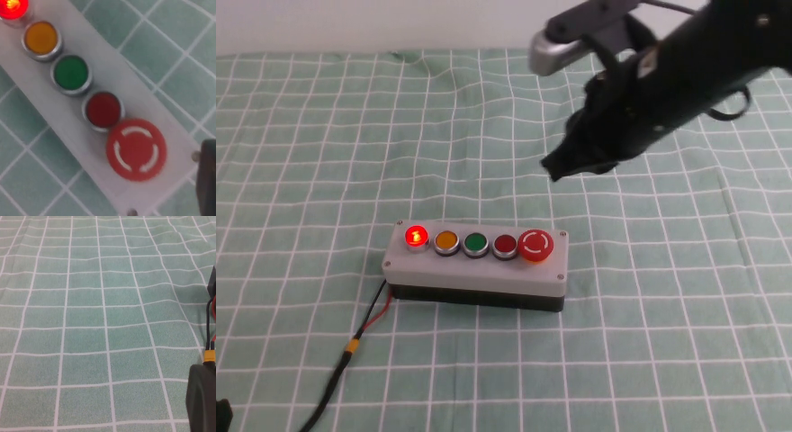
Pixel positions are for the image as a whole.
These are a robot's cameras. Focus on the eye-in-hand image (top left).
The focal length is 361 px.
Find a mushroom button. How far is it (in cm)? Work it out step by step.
Location: (136, 149)
Edge pixels: (136, 118), (136, 181)
Size in pixels = 181 - 118 = 63 px
Real size ≈ 4.1 cm
Depth = focal length * real size / size in pixels = 361 * 4.1 / 63 = 23.5 cm
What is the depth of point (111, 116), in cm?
24.7
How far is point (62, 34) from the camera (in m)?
0.270
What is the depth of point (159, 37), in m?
0.332
